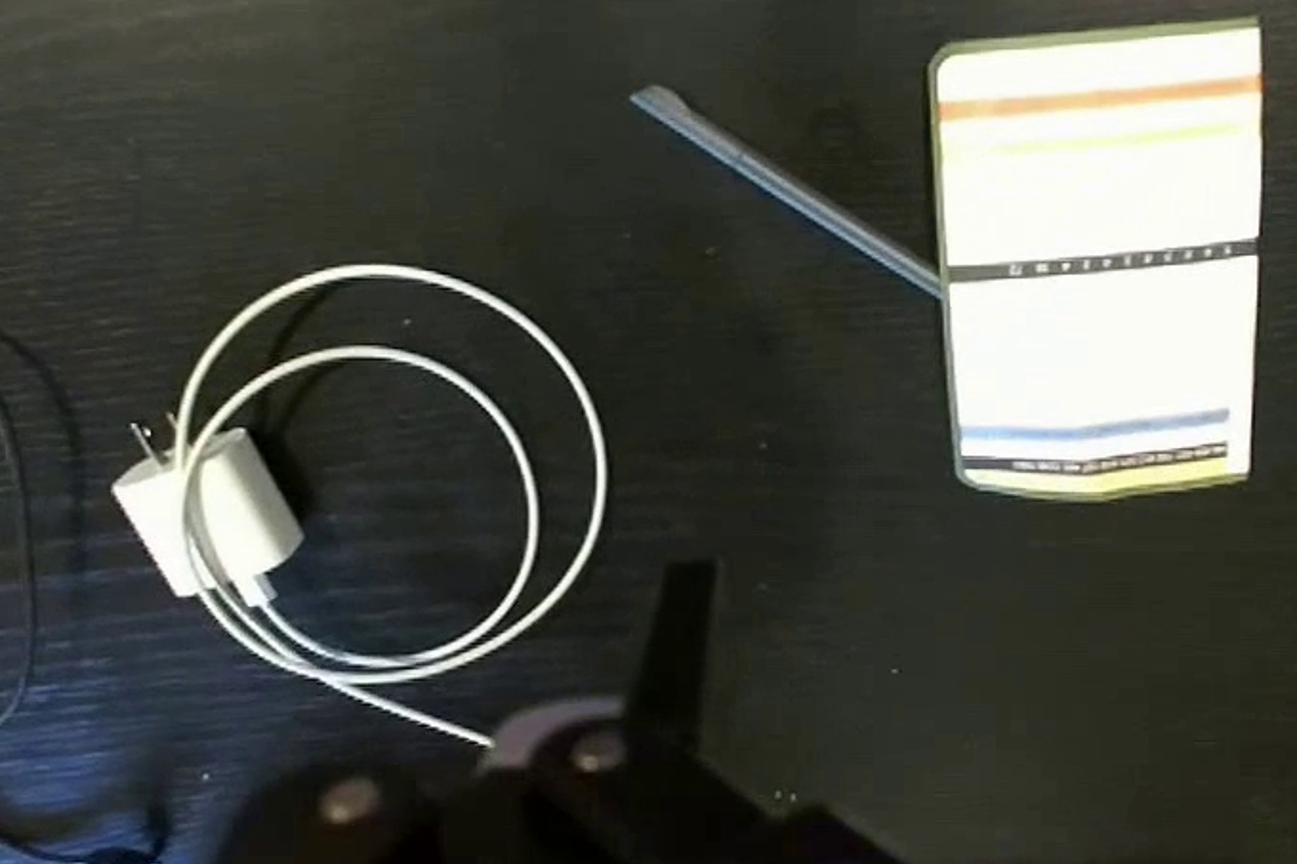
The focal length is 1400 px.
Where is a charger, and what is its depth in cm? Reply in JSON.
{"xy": [254, 529], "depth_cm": 46.3}
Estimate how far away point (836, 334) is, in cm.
46.5
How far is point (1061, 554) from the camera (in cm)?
50.2
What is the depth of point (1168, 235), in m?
0.450
